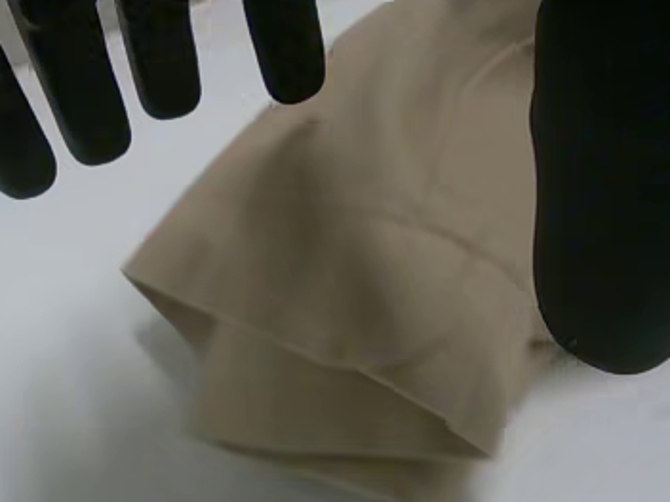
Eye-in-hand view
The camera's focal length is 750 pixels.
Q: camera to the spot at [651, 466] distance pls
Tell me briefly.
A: The spot at [651, 466] sits about 259 millimetres away.
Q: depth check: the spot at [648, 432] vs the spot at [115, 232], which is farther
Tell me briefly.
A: The more distant is the spot at [115, 232].
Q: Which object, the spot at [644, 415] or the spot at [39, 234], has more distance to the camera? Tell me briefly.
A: The spot at [39, 234] is further.
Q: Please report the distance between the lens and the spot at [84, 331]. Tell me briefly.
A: It's 343 millimetres away.
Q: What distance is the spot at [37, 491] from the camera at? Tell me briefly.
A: I'd estimate 280 millimetres.
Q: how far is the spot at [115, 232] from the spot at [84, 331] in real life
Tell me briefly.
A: The distance is about 72 millimetres.
